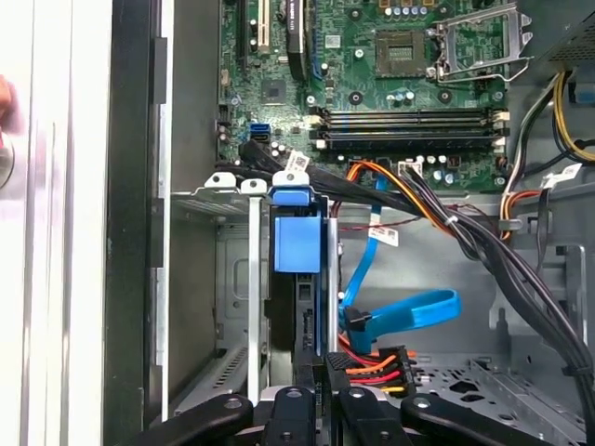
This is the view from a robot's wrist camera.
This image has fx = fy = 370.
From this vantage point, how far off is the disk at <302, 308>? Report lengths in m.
0.177 m.
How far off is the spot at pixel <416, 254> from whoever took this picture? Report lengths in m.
0.325 m.
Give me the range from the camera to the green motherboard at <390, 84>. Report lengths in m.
0.315 m.
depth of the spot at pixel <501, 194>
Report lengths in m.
0.309 m.
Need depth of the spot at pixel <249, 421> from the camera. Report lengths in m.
0.104 m.
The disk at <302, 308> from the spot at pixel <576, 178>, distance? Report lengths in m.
0.187 m.
